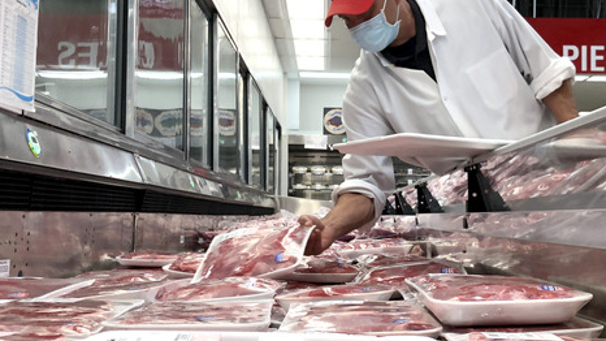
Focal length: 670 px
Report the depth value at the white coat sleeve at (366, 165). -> 181.3 cm
